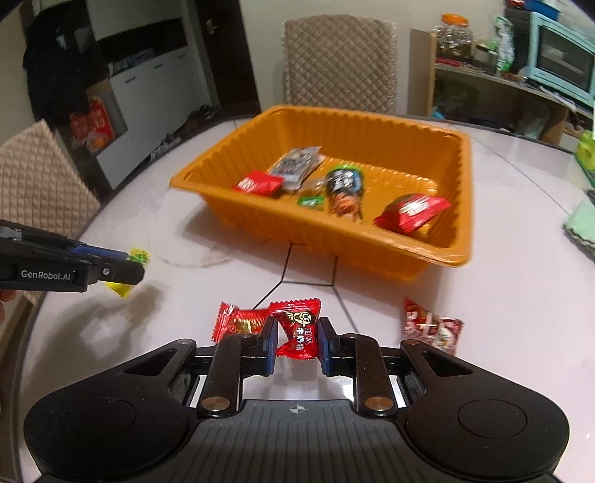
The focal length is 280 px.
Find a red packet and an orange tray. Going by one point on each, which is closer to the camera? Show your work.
Red packet: at (296, 315), depth ≈ 14.0 cm
Orange tray: at (401, 156), depth ≈ 31.4 cm
Compare the depths: 14.0 < 31.4
Closer: red packet
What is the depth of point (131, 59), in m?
1.62
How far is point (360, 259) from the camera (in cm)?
23.6
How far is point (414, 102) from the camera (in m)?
0.98
